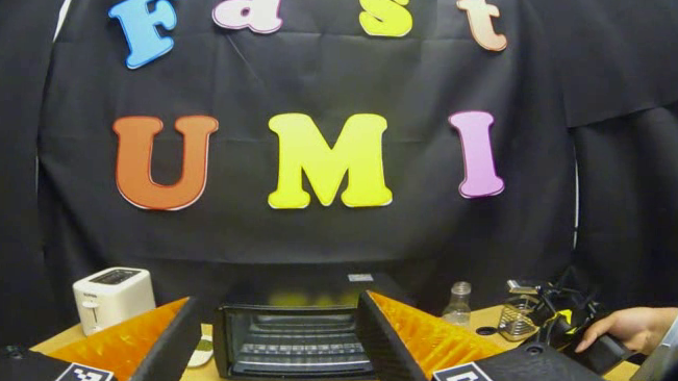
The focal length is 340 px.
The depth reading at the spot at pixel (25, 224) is 66 cm.
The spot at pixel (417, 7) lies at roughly 105 cm from the camera.
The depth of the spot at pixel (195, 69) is 90 cm.
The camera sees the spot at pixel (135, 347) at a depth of 9 cm.
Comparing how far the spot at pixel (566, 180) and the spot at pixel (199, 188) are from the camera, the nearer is the spot at pixel (199, 188).
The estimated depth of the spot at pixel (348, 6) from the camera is 99 cm.
